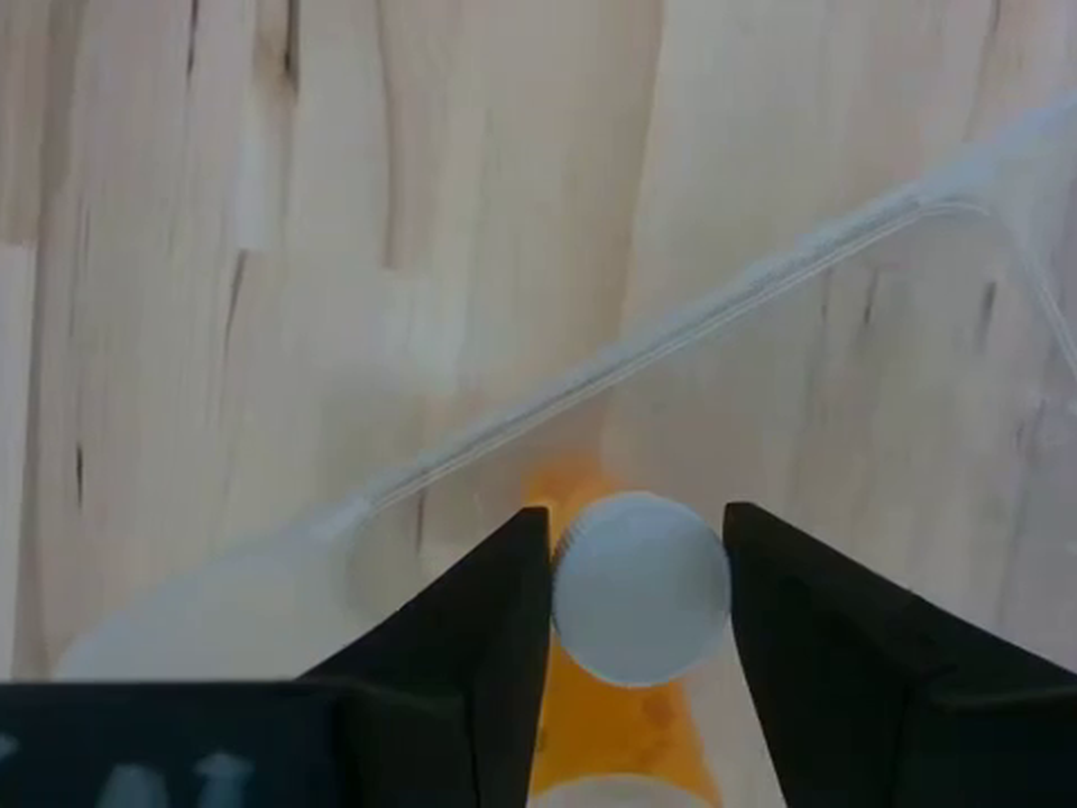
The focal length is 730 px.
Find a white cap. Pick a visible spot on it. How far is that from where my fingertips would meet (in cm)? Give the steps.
Where the fingertips would meet: at (635, 538), depth ≈ 11.0 cm
White cap: at (642, 571), depth ≈ 9.1 cm
Ahead = object depth − fingertip depth = 9.1 − 11.0 = -1.9 cm
Right of the fingertips ≈ -0.1 cm
Down from the fingertips ≈ 0.1 cm
Straight-line distance = √(ahead² + right² + down²) = √((-1.9)² + (-0.1)² + 0.1²) = 1.9 cm
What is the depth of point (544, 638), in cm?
9.0
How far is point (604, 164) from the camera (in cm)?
15.6
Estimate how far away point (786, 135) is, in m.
0.156
